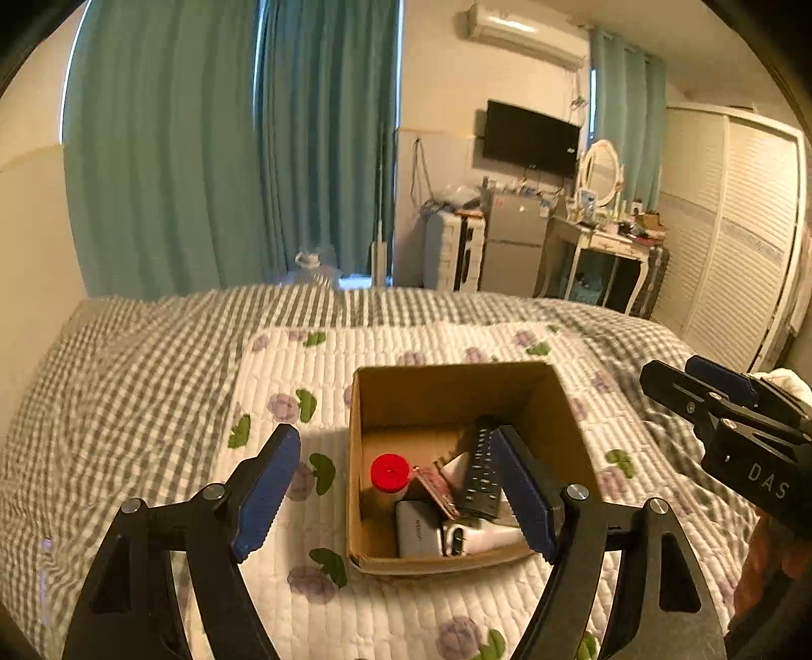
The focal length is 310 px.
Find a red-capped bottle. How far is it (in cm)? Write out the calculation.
Position in the image: (389, 472)
Opposite edges: (370, 466), (410, 480)
Apparent size = √((410 − 370)² + (480 − 466)²) = 42 px
Actual size ≈ 3.7 cm
Depth = focal length × actual size ÷ apparent size = 310 × 3.7 ÷ 42 = 27.3 cm
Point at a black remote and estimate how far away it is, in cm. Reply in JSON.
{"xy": [480, 469], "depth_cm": 29.2}
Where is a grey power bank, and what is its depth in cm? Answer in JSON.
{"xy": [418, 528], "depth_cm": 25.2}
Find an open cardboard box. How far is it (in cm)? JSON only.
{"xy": [551, 423], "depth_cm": 30.8}
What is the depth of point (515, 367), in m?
0.323
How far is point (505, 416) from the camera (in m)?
0.382
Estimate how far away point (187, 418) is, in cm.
30.4
